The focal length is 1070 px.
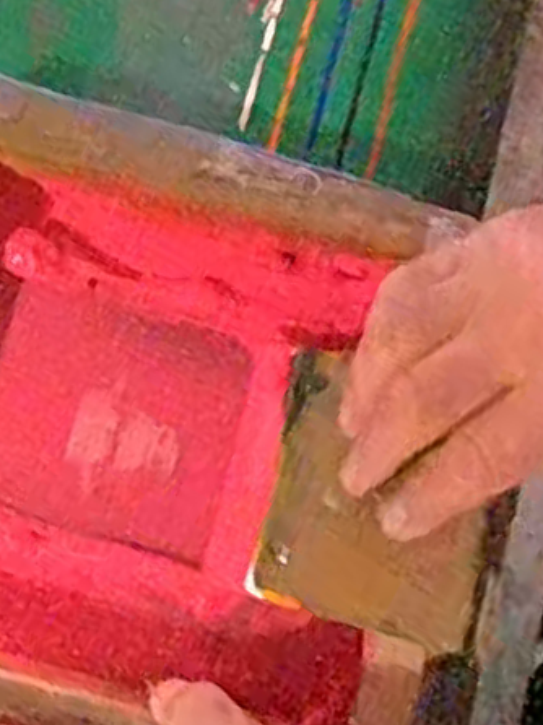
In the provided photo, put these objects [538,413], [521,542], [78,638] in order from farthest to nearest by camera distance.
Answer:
1. [521,542]
2. [78,638]
3. [538,413]

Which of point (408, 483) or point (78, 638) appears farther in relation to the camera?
point (78, 638)

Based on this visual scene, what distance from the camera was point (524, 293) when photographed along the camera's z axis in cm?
36.6

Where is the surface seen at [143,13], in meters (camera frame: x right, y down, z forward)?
(-0.060, -0.167, 0.499)

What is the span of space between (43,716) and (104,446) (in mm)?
114

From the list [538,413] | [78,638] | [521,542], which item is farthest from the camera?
[521,542]

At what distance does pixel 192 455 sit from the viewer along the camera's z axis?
1.547ft

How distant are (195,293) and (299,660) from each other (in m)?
0.160

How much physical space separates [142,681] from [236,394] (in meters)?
0.126

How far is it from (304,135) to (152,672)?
0.817 ft

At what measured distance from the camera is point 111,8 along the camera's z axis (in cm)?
49.7

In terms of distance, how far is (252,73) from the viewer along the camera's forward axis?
1.644ft

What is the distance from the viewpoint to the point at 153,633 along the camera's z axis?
17.81 inches

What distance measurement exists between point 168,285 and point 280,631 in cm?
15.4

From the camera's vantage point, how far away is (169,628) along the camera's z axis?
1.490 feet

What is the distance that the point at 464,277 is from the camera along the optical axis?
37.8 centimetres

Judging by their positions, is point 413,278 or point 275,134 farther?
point 275,134

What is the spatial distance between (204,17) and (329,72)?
6.5 cm

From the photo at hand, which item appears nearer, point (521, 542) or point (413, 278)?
point (413, 278)

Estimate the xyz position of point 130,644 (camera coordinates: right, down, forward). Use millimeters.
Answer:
(-59, 116, 449)

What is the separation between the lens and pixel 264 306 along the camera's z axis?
47.8 cm

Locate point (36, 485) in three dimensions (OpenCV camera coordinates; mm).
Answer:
(-101, 53, 455)

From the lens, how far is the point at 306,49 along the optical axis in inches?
19.86
